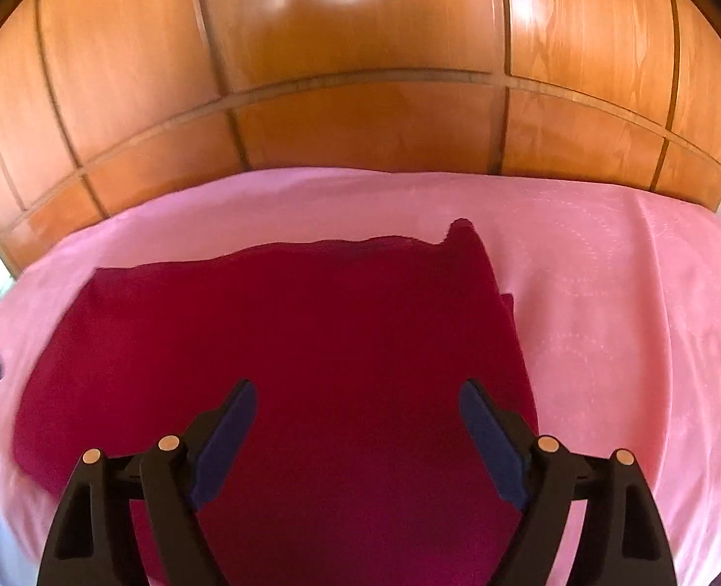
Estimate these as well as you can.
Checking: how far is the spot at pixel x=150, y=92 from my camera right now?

300 millimeters

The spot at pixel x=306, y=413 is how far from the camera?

152 millimeters

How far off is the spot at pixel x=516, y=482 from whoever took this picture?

64 millimeters

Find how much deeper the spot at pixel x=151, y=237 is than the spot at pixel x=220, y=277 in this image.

121 millimeters

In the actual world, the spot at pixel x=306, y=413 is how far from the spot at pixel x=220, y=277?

134 millimeters

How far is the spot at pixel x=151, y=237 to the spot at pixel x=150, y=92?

241 millimeters

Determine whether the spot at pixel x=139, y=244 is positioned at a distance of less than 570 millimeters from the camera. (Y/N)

Y

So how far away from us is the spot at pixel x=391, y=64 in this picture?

297 millimeters

